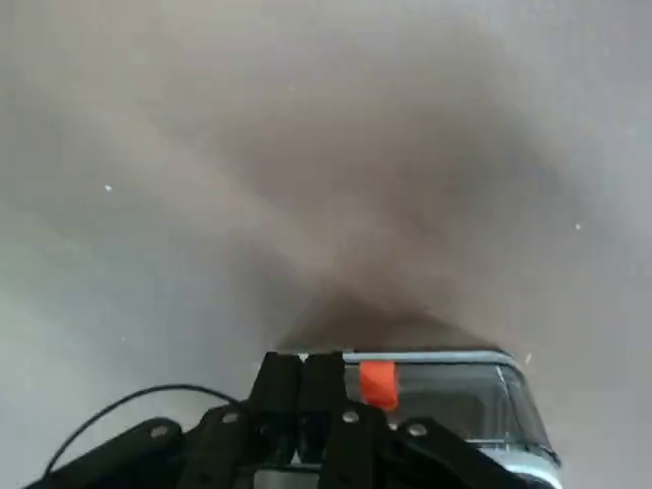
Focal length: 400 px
**Question:** Not the pixel distance, the real one: how far is point (391,49) from point (209,91)? Measure in m. Tell me briefly.
**Answer:** The distance is about 0.066 m.

**Question:** If I'm looking through this camera, how far away is point (499,418)? Measure in m. Tell me briefly.
**Answer:** The camera is 0.157 m from point (499,418).

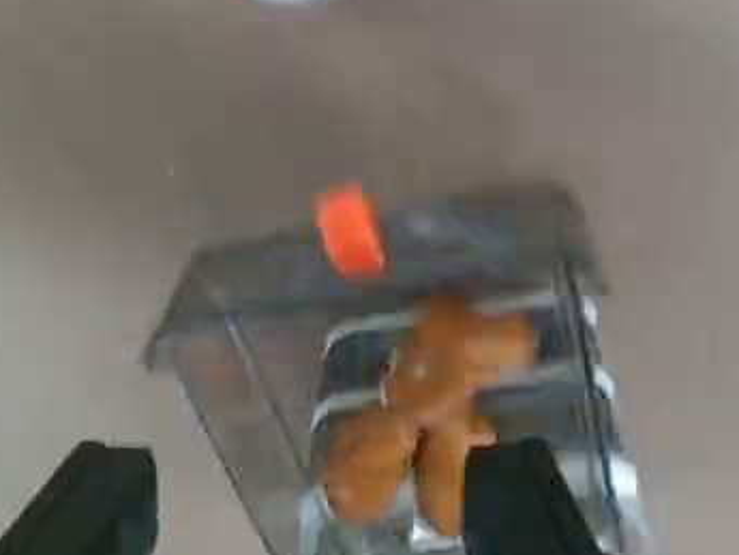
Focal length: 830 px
**Question:** Not the pixel distance, the real one: how far is point (665,131) from point (525,26)? Measure in m. Tell me briefly.
**Answer:** The distance is about 0.075 m.

**Question:** If I'm looking through this camera, how far away is point (645,521)? Measure in m. Tell me briefly.
**Answer:** The camera is 0.479 m from point (645,521).

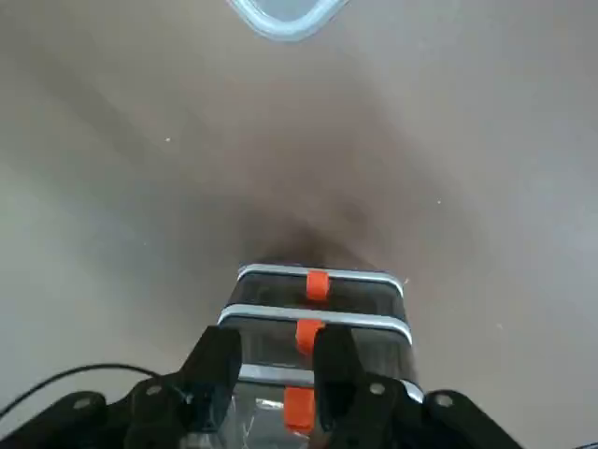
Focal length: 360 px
**Question:** Not the pixel distance, the real one: how far is point (489,226) from point (491,24)? Measure in m. Tell me briefly.
**Answer:** The distance is about 0.126 m.

**Question:** If I'm looking through this camera, how far away is point (489,226)? Measure in m. Tell me briefly.
**Answer:** The camera is 0.250 m from point (489,226).

